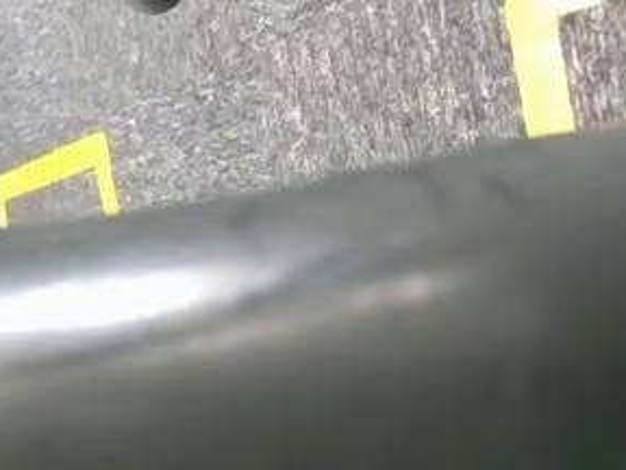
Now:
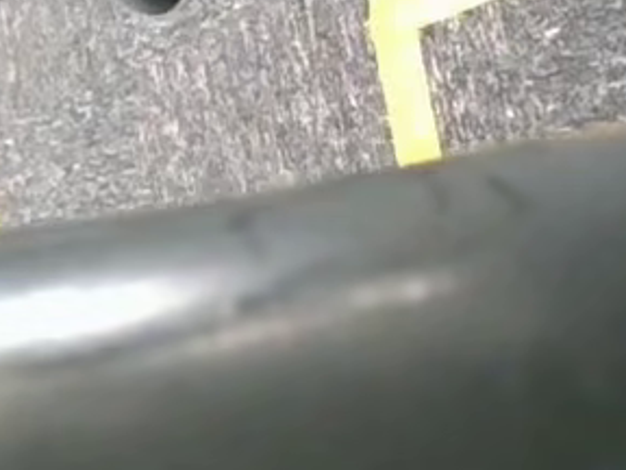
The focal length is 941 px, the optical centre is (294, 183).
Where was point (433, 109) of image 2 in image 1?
[572, 103]
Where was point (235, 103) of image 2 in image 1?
[360, 90]
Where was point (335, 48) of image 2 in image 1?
[467, 36]
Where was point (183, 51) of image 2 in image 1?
[307, 35]
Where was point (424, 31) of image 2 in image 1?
[565, 20]
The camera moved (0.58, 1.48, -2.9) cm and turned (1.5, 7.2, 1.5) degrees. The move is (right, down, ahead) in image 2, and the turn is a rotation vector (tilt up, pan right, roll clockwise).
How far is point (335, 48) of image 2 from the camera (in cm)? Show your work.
Same point in image 1: (467, 36)
Lens distortion: small
Without the rotation = (467, 36) rotated by (-1.5, -7.2, -1.5) degrees = (343, 60)
Shift in y = 60 - 48 = 12 px
Pixels from centre = 60 - 183 = -123 px
Depth = (focal length * move down - pixels from centre * move ahead) / shift = (941 * 1.48 - (-123) * (-2.9)) / 12 = (1392.68 - 356.7) / 12 = 1035.98 / 12 = 86.3 cm
